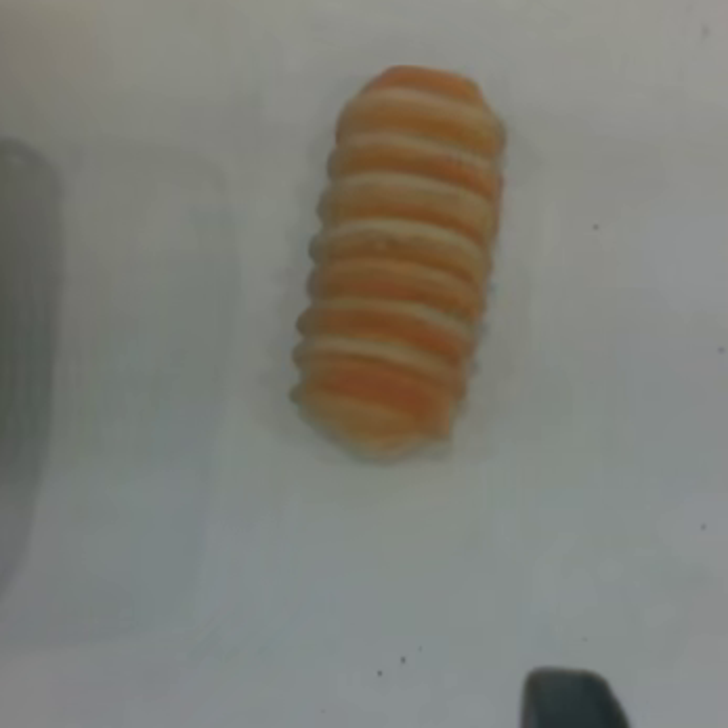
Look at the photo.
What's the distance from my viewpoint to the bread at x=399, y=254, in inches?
16.8
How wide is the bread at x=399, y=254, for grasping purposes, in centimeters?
6.2
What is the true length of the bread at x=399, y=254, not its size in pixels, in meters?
0.144
